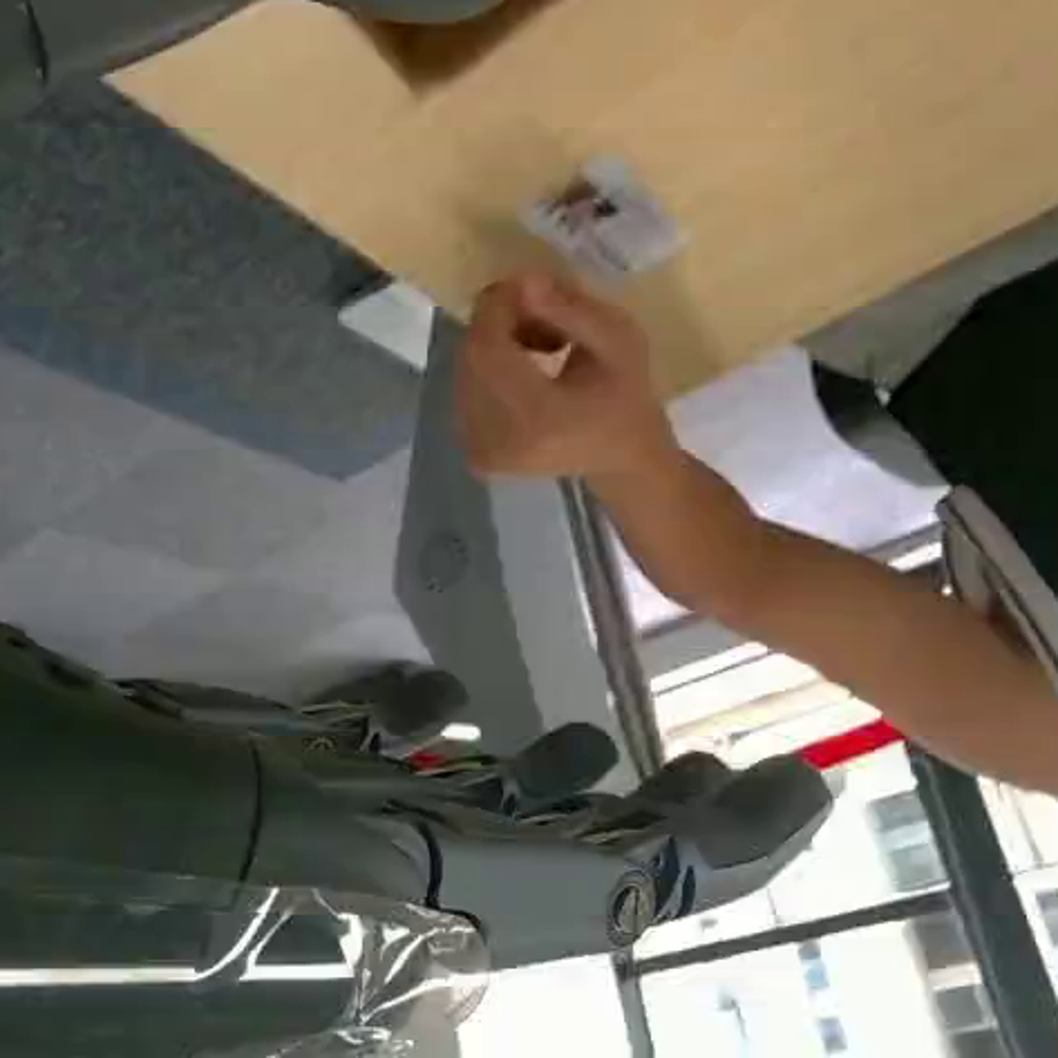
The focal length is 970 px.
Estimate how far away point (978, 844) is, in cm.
294.1
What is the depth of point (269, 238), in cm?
144.0
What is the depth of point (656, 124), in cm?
42.2
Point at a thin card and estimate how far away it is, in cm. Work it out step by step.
Pixel: (607, 224)
Edge pixels: (569, 258), (647, 193)
Apparent span = √((647 - 569)² + (258 - 193)²) = 102 px
True span ≈ 5.1 cm
Distance = focal length × true span / apparent span = 970 × 5.1 / 102 = 48.5 cm
